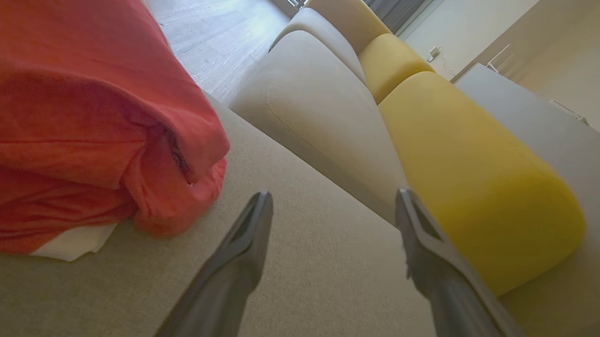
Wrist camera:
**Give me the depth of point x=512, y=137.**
About 86.5 centimetres

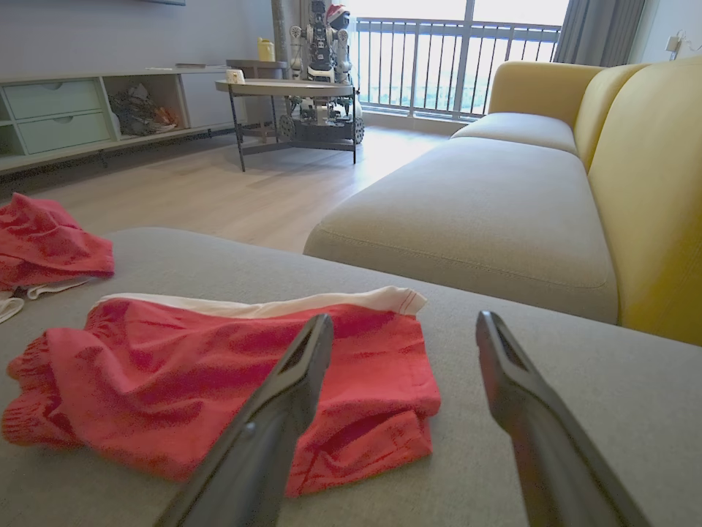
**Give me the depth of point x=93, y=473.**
About 23.5 centimetres

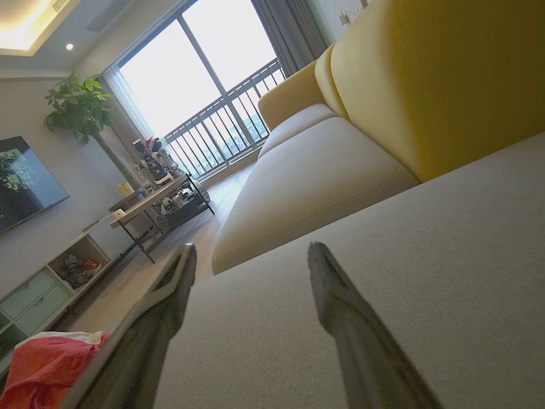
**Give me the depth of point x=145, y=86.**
About 354.5 centimetres

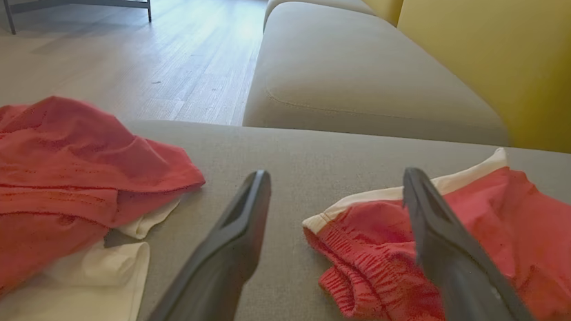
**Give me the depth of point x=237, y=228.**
About 8.6 centimetres

